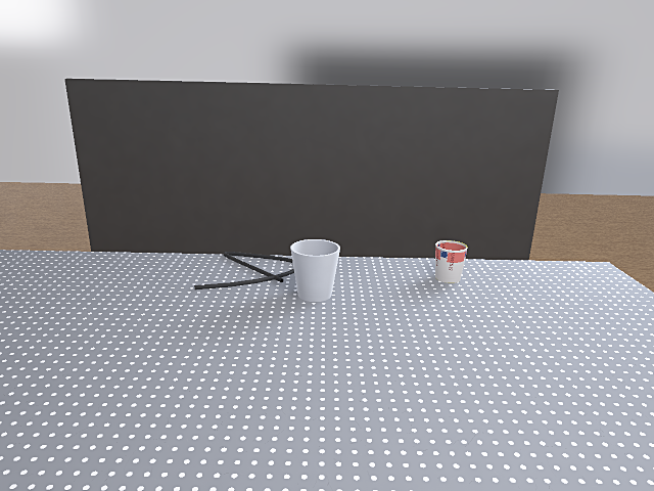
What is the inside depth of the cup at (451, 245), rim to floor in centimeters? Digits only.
6
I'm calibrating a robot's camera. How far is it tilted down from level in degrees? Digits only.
20
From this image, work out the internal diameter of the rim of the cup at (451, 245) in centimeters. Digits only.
5
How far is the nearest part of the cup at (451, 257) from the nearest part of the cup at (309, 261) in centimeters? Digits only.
17
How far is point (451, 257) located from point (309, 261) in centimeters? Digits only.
24
